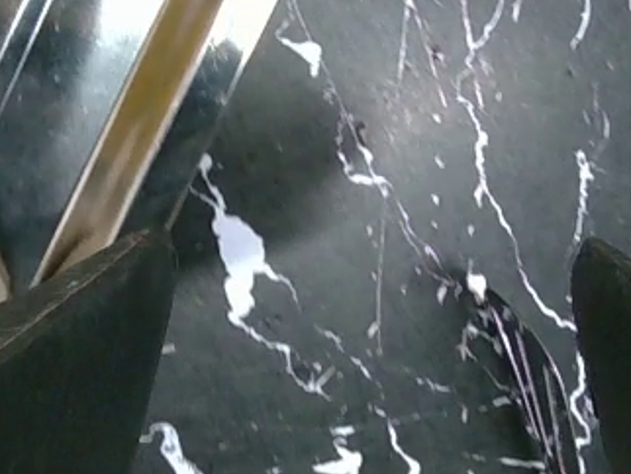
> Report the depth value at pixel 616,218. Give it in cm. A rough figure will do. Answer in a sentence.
That's 22 cm.
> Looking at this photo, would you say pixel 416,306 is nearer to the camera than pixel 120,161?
Nope.
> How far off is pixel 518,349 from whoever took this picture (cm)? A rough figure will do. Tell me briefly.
About 23 cm.
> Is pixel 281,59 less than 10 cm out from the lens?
Nope.
